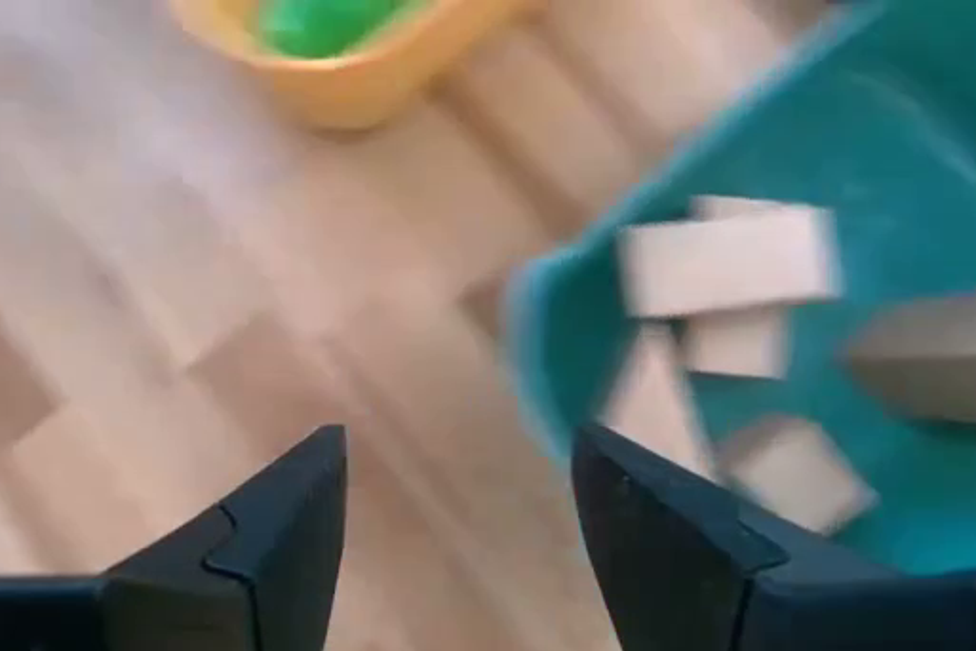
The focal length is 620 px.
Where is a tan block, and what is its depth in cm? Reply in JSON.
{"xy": [735, 263], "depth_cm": 19.6}
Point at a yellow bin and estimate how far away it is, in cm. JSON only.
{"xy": [343, 92], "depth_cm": 17.6}
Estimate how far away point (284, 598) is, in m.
0.07
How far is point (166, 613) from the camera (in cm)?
4.5
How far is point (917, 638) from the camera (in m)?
0.04
